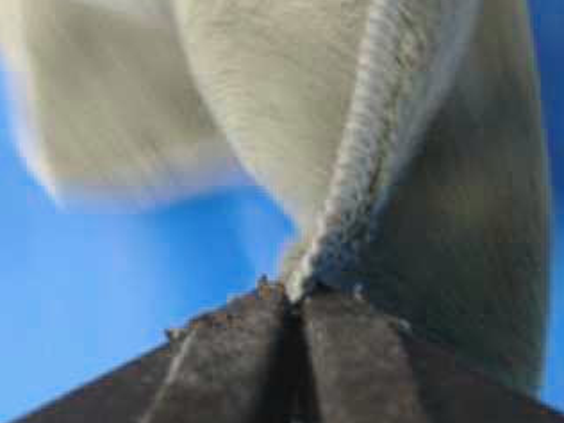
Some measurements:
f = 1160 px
Looking through the camera, pixel (33,322) is about 32 centimeters away.
Subtracting the depth of pixel (491,409) from that of pixel (284,334) gives 4 centimeters.
Pixel (368,320) sits 13 centimeters from the camera.
The actual distance between pixel (491,409) and pixel (6,391) is close to 24 centimeters.
